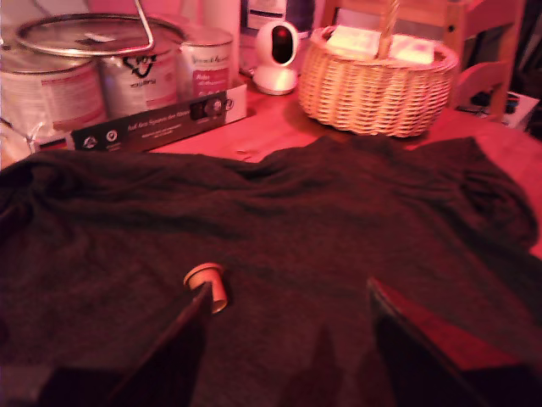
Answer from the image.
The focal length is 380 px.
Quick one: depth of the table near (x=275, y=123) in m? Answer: Approximately 0.598 m.
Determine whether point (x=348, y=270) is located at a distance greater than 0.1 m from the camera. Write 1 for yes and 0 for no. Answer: 1
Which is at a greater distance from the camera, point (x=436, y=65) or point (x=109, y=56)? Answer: Point (x=436, y=65).
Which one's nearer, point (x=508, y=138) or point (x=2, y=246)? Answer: Point (x=2, y=246).
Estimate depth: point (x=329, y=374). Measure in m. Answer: Approximately 0.257 m.
